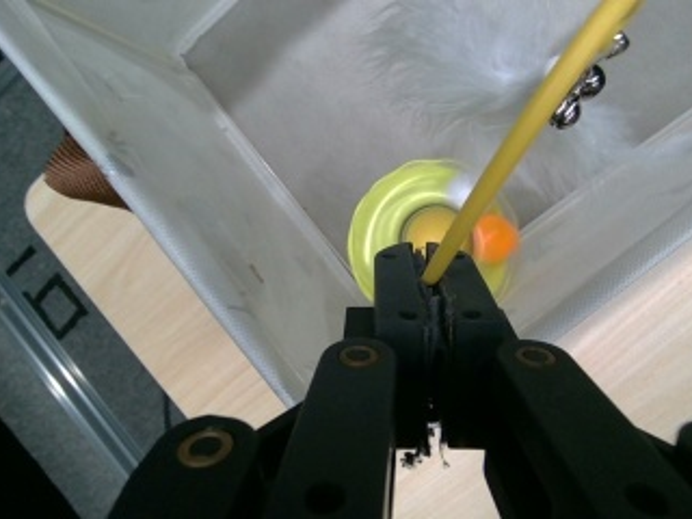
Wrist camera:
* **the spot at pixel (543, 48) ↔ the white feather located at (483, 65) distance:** 42 mm
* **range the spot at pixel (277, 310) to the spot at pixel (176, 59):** 246 mm
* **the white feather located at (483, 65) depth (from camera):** 325 mm
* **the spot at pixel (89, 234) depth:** 405 mm
